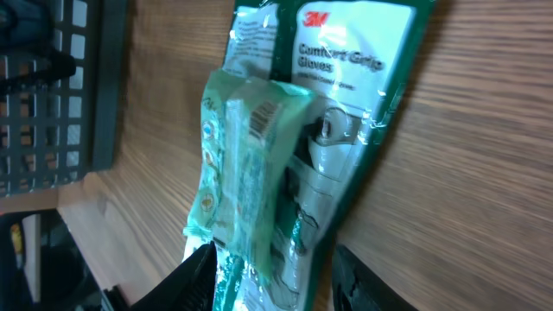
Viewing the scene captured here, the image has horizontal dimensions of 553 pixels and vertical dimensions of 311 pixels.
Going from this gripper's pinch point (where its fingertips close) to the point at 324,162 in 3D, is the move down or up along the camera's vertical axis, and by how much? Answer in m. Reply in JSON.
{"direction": "up", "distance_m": 0.031}

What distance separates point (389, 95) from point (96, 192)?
19.66 inches

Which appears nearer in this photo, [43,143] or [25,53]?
[25,53]

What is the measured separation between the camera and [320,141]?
0.488ft

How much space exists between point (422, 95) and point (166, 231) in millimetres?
283

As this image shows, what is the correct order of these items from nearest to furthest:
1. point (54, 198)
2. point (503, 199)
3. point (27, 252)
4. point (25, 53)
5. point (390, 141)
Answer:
point (503, 199) < point (390, 141) < point (25, 53) < point (54, 198) < point (27, 252)

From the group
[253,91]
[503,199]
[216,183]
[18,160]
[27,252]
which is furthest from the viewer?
[27,252]

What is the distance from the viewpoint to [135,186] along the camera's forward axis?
35.9cm

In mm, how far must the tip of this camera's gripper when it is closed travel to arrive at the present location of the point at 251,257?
81

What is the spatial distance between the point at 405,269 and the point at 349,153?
0.065 meters

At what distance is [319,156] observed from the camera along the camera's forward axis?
0.150 meters

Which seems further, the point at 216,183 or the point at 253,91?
the point at 216,183

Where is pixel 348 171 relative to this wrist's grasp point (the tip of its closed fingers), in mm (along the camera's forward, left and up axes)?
(51, -39, 26)

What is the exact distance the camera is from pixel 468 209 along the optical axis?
0.398 ft

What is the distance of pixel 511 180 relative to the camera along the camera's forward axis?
0.365 feet

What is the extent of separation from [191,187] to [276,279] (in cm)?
13.4

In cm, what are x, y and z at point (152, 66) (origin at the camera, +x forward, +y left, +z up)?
(31.2, 13.6, 9.9)

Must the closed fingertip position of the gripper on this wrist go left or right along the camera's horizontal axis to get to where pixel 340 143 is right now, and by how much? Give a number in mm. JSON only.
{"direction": "right", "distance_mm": 35}

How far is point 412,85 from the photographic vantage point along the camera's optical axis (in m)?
0.134

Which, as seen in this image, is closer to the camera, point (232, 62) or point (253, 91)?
point (253, 91)

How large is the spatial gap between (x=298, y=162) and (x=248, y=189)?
3.3 centimetres

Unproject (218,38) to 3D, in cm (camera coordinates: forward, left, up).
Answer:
(23.1, 4.6, 9.6)

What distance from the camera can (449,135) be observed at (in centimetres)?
12.5

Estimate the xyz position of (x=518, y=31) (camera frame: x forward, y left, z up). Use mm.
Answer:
(108, -95, 48)

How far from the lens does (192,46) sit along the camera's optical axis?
25.7cm

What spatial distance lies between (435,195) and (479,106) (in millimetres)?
43

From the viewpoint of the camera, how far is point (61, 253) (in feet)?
5.770
